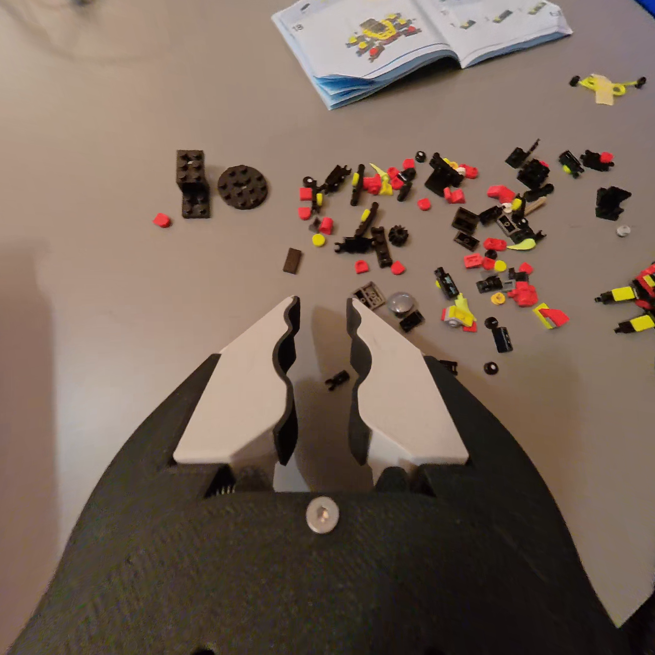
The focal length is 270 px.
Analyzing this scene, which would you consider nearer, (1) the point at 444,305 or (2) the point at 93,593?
(2) the point at 93,593

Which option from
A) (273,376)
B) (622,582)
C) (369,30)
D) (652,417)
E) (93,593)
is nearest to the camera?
(93,593)

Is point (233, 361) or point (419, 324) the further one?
point (419, 324)

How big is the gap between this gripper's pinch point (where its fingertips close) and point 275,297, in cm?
3.7

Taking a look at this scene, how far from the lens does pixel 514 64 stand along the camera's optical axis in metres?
0.24

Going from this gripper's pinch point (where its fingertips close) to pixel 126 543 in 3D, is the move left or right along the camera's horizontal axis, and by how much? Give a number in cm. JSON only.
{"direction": "left", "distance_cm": 3.6}

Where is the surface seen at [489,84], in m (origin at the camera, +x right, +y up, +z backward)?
(0.139, 0.208, -0.235)

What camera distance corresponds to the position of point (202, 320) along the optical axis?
0.530 feet

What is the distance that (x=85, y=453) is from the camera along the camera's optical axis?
0.14m

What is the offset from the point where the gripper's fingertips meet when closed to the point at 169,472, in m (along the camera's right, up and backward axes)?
(-0.035, -0.046, 0.092)

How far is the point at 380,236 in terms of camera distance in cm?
18.3

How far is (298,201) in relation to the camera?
0.617 ft

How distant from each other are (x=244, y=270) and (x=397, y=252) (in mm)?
101

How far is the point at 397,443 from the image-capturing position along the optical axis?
6.6cm

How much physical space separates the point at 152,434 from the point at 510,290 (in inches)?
8.22

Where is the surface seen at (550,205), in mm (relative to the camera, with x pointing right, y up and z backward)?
(171, 93, -211)

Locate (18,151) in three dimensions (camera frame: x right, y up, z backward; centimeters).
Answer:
(-19.5, 11.1, -17.4)

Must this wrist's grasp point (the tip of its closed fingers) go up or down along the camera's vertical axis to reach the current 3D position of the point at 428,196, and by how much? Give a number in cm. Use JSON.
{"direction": "up", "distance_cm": 8.1}

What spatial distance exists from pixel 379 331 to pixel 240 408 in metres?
0.06

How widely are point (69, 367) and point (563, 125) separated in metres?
0.40

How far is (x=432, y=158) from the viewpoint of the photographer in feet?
0.67

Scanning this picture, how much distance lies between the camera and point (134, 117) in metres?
0.19

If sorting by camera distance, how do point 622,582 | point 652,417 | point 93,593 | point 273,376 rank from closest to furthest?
point 93,593
point 273,376
point 622,582
point 652,417

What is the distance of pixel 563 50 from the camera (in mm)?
256

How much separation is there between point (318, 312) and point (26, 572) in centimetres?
18.4

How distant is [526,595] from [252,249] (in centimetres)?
18.0

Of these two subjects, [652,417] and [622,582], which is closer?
[622,582]
